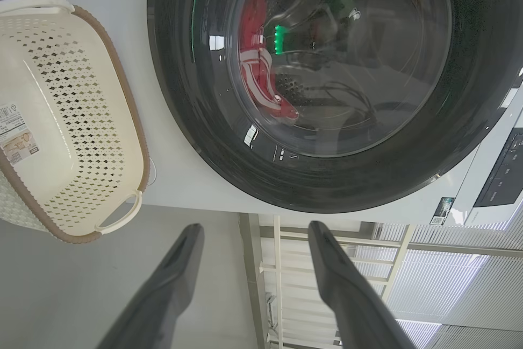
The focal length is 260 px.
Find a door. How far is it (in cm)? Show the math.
Position in the image: (178, 104)
Edge pixels: (167, 105), (500, 105)
Size in pixels = 500 − 167 = 333 px
Physical size ≈ 45.8 cm
Distance from the camera = focal length × physical size / size in pixels = 260 × 45.8 / 333 = 35.8 cm
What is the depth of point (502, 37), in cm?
28.6
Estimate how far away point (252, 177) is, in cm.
45.2
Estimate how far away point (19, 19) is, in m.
0.30
